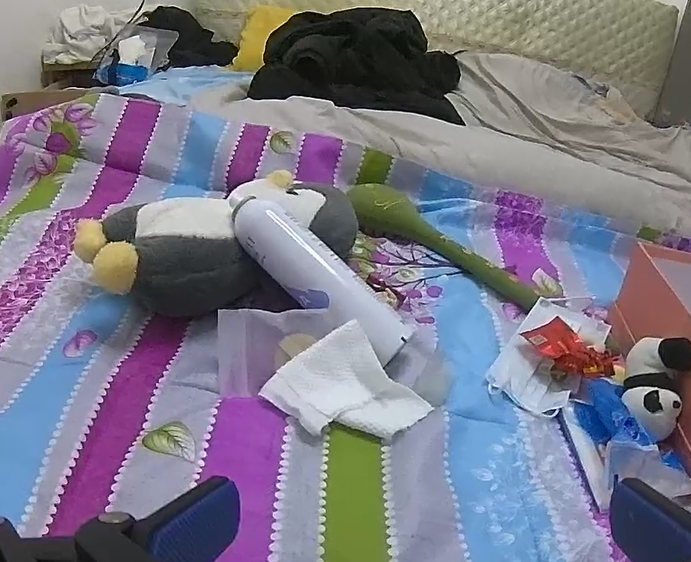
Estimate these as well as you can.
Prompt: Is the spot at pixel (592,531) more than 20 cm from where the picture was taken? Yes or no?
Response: Yes

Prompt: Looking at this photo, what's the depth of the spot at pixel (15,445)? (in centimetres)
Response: 39.7 cm

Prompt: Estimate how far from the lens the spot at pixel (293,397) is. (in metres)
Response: 0.473 m

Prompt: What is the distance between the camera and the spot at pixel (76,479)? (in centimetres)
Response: 38.0 cm

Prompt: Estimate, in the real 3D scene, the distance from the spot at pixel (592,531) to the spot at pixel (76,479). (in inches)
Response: 15.5 in

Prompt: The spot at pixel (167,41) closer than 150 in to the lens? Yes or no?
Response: Yes

